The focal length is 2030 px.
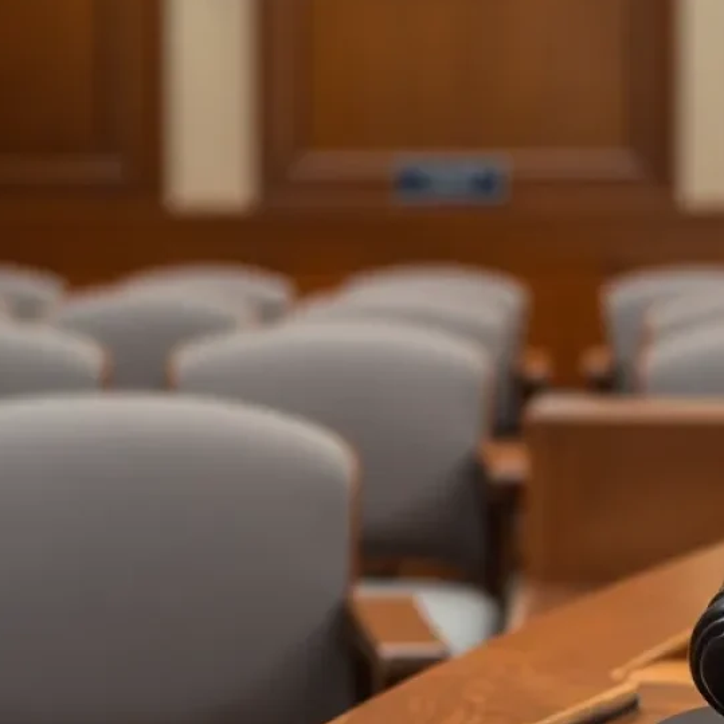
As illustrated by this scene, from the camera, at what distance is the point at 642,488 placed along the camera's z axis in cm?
204

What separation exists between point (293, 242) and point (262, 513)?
529 cm

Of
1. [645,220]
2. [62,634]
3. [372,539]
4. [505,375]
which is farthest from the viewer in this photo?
[645,220]

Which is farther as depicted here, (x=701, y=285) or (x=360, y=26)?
(x=360, y=26)

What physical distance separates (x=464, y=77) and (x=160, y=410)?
5.73 meters

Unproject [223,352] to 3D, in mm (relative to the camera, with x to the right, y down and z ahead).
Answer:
(-212, -15, 3129)

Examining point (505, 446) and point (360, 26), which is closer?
point (505, 446)

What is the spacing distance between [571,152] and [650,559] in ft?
18.6

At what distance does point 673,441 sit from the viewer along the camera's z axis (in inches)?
79.7

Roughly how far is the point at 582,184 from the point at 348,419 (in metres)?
4.62

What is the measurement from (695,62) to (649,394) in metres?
4.50

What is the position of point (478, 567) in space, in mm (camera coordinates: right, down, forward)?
(175, 308, 3038)

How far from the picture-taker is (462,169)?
7.52m

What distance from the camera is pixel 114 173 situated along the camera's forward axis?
7.70 m

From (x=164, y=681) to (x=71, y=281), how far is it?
5.45 metres

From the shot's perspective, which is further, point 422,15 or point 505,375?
point 422,15

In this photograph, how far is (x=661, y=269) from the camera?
6933mm

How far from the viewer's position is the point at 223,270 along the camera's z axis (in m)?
6.54

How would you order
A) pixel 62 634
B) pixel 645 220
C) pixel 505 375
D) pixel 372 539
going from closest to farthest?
pixel 62 634
pixel 372 539
pixel 505 375
pixel 645 220

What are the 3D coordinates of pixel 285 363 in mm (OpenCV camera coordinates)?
(-116, 2, 3096)

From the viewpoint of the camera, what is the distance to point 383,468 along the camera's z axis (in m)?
3.06

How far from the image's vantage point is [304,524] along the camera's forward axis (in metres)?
1.97

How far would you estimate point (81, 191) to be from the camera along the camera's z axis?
773 centimetres
